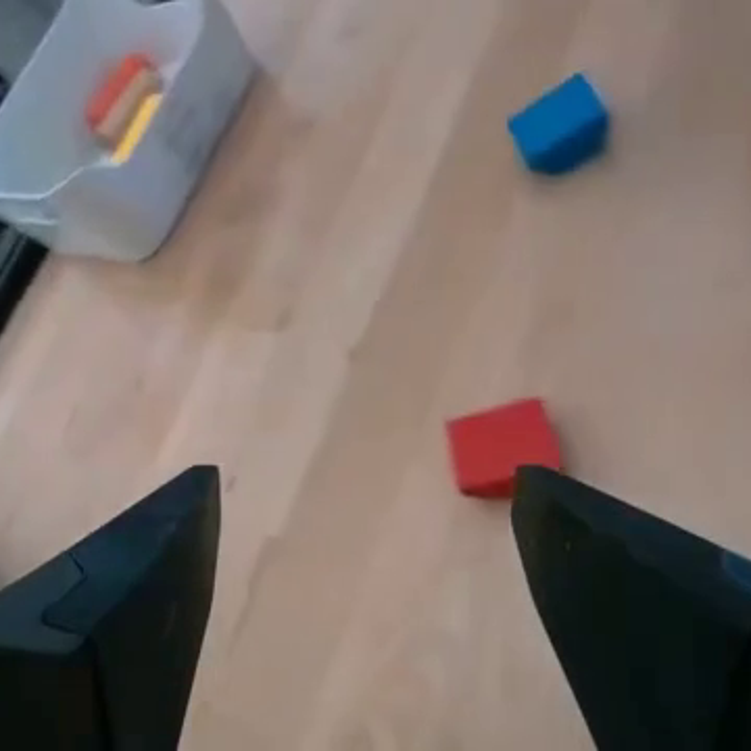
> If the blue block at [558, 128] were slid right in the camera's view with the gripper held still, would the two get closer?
no
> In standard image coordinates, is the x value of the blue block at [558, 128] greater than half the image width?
yes
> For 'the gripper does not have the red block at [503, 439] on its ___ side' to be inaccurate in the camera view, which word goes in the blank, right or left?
right
